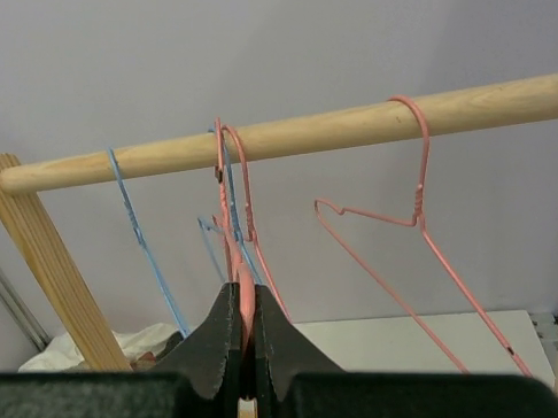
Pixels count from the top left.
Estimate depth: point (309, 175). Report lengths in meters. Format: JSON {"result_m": 0.786}
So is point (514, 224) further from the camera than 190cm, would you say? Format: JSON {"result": false}
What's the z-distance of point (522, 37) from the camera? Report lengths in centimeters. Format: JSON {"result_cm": 64.1}
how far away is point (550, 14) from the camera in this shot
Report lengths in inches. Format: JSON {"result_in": 24.5}
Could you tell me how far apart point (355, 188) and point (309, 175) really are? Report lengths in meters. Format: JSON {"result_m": 0.083}
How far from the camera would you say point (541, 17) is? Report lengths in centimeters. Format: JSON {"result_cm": 62.6}
